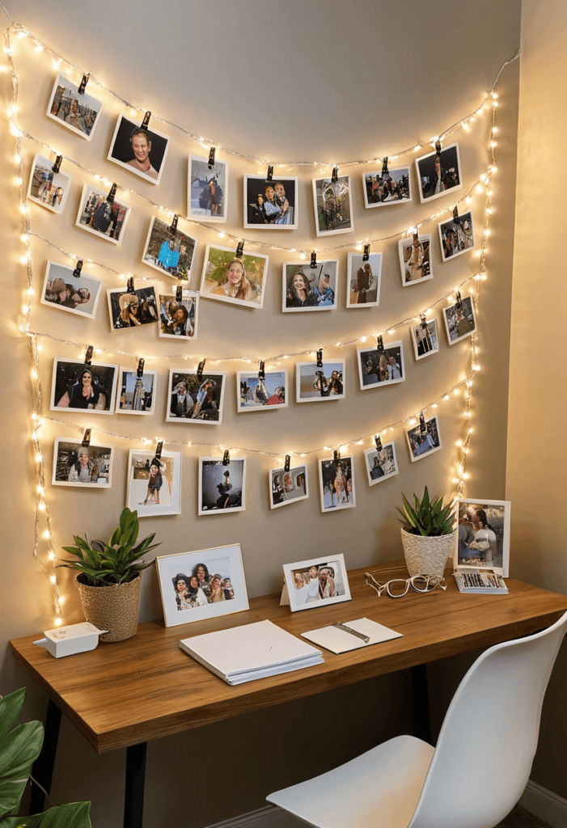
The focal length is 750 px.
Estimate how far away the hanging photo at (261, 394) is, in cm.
213.1
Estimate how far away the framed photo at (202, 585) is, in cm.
200.4
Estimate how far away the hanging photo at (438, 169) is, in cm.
235.7
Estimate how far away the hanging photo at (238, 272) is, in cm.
205.7
